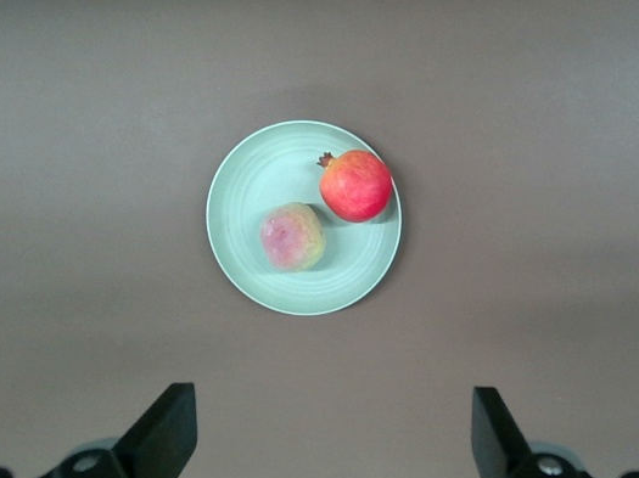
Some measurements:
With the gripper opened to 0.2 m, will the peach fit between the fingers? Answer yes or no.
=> yes
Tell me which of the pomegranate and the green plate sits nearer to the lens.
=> the pomegranate
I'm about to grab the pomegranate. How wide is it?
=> 0.078 m
